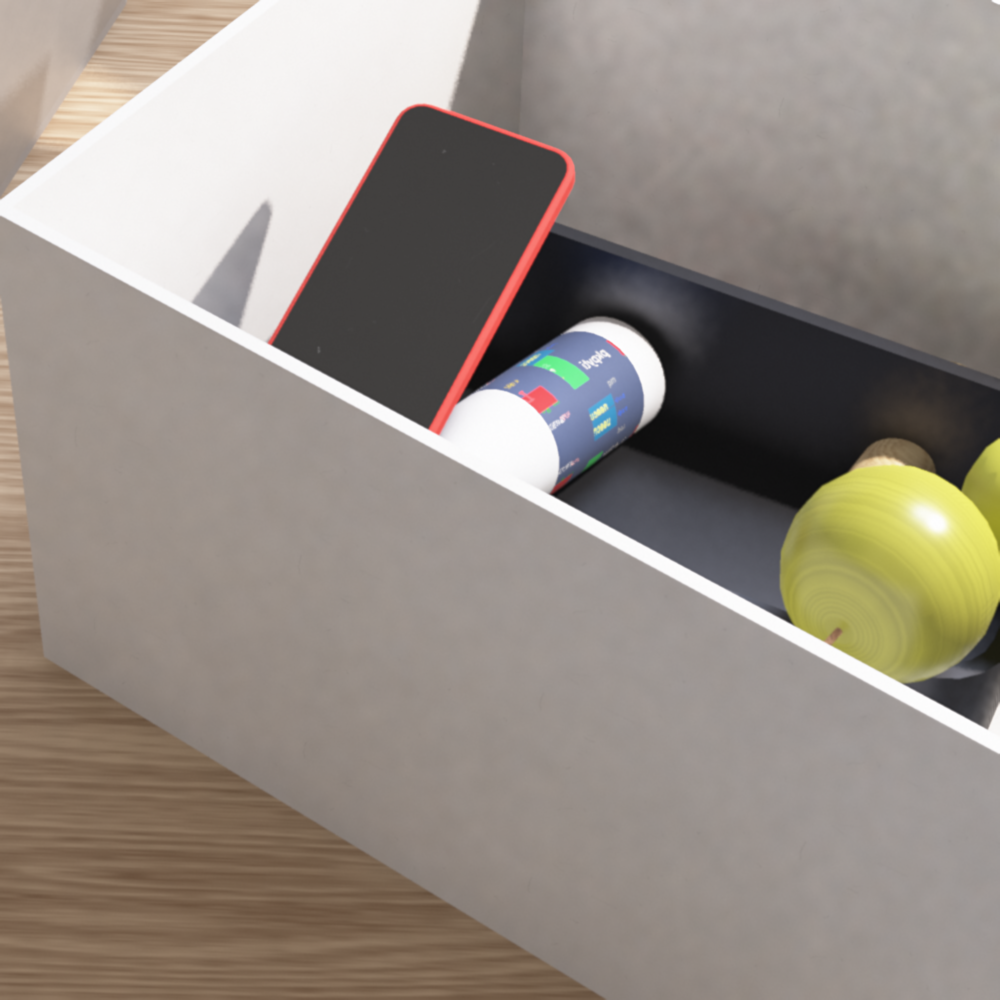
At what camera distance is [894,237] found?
3.787 ft

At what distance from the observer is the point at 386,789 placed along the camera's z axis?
1.03 metres

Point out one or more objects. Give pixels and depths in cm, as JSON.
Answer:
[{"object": "bottle", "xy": [562, 404], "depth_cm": 108.2}]

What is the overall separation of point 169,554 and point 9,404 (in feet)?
0.71

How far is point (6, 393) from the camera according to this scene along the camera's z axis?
4.002ft

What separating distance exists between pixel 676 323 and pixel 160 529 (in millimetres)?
222

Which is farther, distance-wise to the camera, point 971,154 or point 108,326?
point 971,154

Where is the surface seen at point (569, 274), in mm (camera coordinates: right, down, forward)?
(26, -84, 1131)

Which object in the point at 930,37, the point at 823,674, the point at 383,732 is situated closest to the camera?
the point at 823,674

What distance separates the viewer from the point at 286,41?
1.06 meters

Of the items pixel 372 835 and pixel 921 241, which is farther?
pixel 921 241

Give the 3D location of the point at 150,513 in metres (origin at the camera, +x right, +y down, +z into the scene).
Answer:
(-0.118, 0.005, 1.018)

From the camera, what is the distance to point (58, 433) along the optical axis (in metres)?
1.02

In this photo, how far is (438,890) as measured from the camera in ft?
3.45

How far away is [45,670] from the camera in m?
1.12

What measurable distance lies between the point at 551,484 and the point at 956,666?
0.569 ft

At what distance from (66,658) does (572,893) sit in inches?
9.00

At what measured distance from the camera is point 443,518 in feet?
3.01
